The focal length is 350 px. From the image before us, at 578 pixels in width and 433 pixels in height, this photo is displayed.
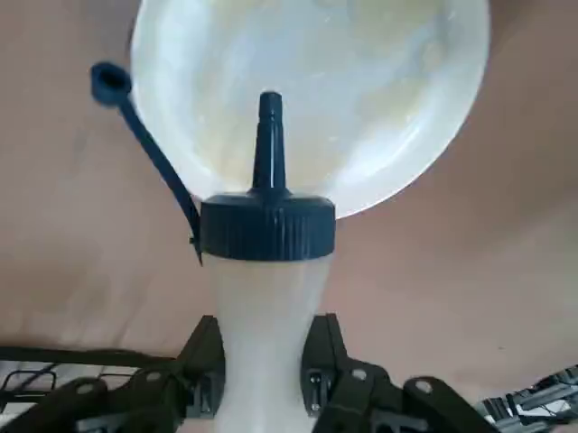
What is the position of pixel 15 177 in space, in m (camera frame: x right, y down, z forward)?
(-0.174, -0.027, 0.218)

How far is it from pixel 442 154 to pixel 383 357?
366 millimetres

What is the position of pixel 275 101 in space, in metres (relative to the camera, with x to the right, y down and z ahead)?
(-0.005, -0.037, 0.110)

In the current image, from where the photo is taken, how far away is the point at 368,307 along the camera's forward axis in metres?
0.399

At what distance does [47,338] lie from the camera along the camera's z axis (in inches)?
14.14

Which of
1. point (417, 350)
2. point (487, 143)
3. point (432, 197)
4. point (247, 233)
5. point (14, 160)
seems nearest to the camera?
point (247, 233)

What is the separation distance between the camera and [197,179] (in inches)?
8.53

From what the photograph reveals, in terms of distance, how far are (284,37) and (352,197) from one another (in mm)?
113

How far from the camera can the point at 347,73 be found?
0.637ft

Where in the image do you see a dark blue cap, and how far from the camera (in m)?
(267, 229), 0.096 m

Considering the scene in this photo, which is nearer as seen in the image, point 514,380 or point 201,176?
point 201,176

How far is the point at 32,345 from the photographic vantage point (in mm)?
364

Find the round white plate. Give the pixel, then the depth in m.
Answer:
(316,81), 0.196 m

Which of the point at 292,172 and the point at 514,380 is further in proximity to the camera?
the point at 514,380

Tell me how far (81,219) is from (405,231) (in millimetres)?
259

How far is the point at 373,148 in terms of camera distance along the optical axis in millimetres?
228

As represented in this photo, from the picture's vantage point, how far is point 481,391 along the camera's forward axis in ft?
2.402

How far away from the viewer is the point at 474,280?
38.7 cm

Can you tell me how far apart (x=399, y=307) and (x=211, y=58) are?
34.0 cm
